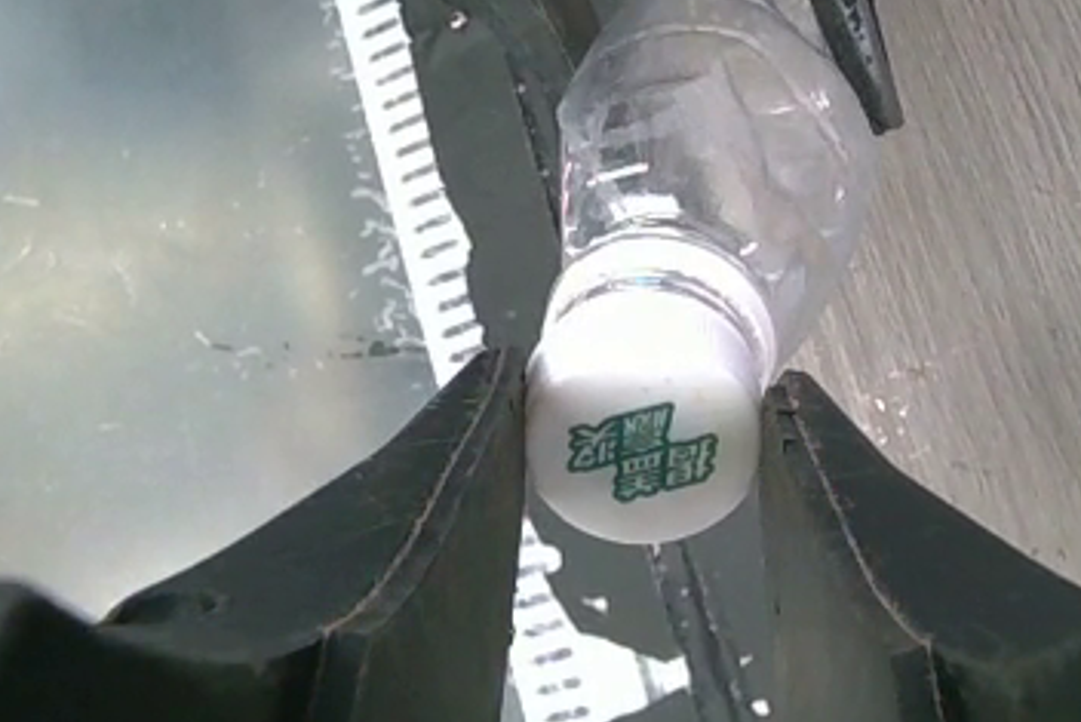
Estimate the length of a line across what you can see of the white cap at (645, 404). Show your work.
Actual size ~ 3.9 cm
Endpoints: (623, 543), (672, 239)
Apparent size = sqrt((672 - 623)**2 + (543 - 239)**2) = 308 px
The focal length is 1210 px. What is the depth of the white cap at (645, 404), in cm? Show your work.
Depth = focal length * actual size / apparent size = 1210 * 3.9 / 308 = 15.3 cm
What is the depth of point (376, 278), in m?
0.49
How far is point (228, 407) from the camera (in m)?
0.51
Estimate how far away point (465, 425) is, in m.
0.12
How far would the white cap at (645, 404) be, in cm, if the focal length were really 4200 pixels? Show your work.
Depth = focal length * actual size / apparent size = 4200 * 3.9 / 308 = 53.2 cm
